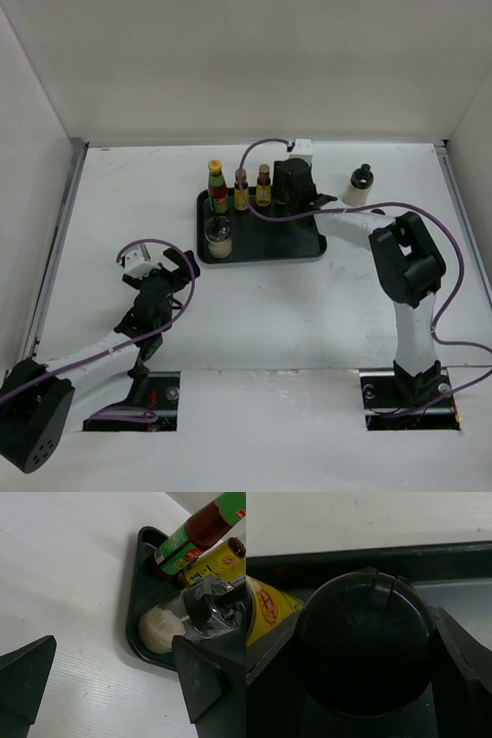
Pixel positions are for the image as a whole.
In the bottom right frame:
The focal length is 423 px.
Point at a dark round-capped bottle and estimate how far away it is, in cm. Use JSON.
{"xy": [364, 641], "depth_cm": 12.0}
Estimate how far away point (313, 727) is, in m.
0.227
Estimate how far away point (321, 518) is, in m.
0.260
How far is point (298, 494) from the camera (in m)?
0.266
